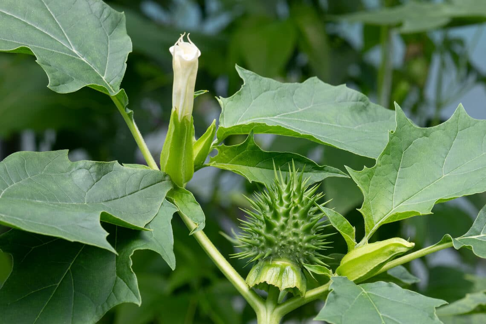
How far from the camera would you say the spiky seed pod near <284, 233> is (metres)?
0.343

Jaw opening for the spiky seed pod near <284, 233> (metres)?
0.039

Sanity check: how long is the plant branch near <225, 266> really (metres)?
0.054

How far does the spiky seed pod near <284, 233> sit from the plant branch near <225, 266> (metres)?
0.029

